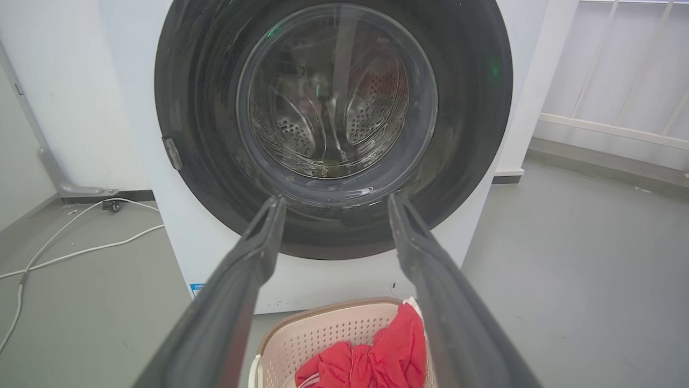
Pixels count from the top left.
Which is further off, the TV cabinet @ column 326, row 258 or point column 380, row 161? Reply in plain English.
I can't spot any TV cabinet.
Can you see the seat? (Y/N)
N
